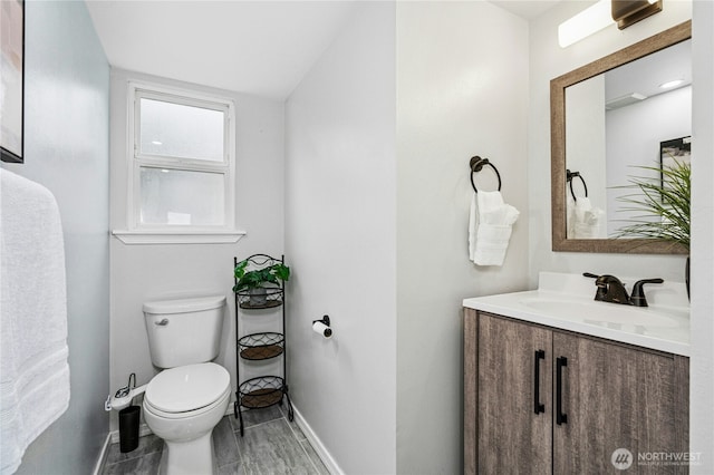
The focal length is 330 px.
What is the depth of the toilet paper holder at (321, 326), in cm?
175.9
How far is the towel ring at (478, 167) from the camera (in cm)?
149.0
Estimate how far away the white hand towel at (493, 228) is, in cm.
148.0
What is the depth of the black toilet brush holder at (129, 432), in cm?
199.8
